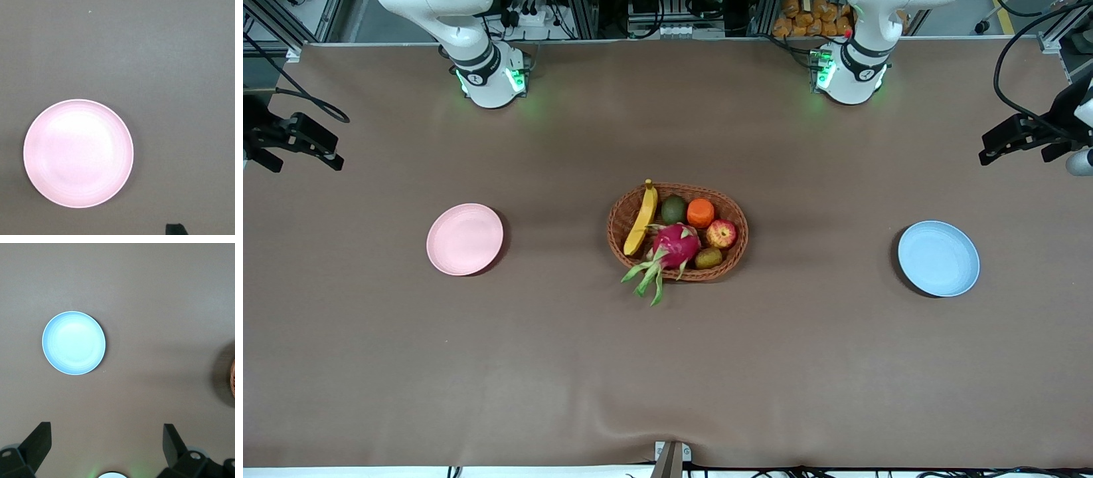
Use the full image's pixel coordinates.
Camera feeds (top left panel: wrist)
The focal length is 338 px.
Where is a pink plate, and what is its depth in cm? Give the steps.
Location: (79, 153)
Edge pixels: (23, 154), (133, 154)
Size in pixels = 133 - 23 = 110 px
Real size: about 19.8 cm
Depth = focal length * real size / size in pixels = 338 * 19.8 / 110 = 60.8 cm
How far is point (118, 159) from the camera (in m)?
0.61
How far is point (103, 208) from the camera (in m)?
0.63
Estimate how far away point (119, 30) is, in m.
0.61
